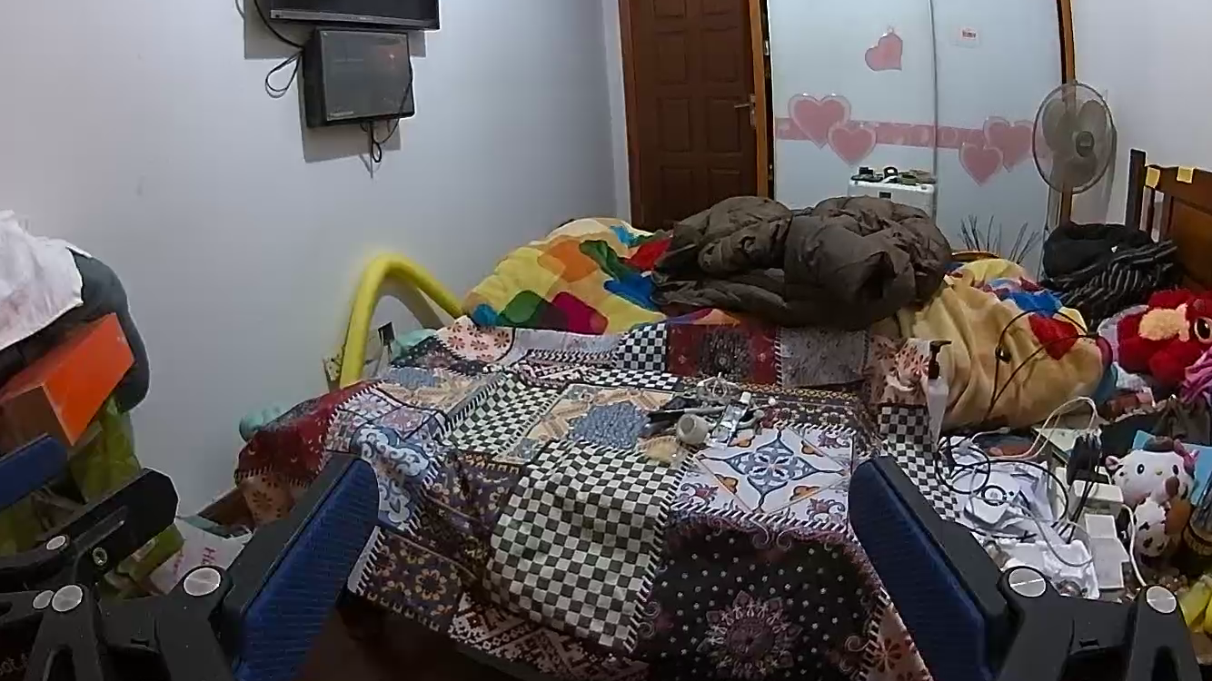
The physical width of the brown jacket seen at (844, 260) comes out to 20 cm.
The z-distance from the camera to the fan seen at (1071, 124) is 144 cm.
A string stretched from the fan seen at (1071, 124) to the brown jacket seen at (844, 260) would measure 159 cm.
